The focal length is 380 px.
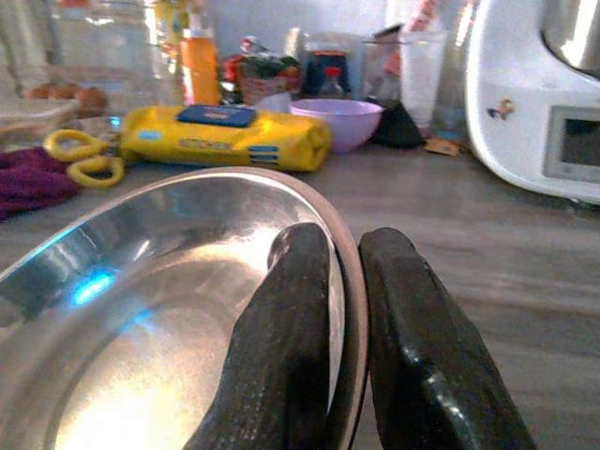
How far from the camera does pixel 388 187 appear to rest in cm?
43.0

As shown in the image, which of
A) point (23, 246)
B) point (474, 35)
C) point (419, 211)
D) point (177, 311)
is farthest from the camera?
point (474, 35)

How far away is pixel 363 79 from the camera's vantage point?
65.9 centimetres

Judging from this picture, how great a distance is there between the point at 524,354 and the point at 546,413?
0.04 metres

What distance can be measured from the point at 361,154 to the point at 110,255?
417 mm

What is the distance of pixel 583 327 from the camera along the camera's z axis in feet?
0.76

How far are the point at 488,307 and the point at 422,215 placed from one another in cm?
13.4

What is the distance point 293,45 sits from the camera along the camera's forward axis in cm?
67.1

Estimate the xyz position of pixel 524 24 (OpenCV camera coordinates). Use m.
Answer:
(0.261, -0.225, 0.446)

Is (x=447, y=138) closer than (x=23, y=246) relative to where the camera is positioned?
No

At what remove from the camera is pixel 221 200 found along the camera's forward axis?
0.17 meters

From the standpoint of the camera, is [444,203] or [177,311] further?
[444,203]

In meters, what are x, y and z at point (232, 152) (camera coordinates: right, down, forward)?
(-0.075, -0.073, 0.424)

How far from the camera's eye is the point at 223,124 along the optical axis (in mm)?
454

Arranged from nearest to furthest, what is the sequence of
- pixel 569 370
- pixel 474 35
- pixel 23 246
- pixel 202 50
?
1. pixel 569 370
2. pixel 23 246
3. pixel 474 35
4. pixel 202 50

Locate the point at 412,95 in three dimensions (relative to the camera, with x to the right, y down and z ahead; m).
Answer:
(0.178, -0.196, 0.609)

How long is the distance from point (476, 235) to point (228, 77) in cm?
46.3

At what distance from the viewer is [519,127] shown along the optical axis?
406 millimetres

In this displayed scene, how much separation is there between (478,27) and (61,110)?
2.004 feet

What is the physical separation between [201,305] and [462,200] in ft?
1.07

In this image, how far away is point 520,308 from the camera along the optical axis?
24.6 centimetres

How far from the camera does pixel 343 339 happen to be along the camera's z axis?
79mm
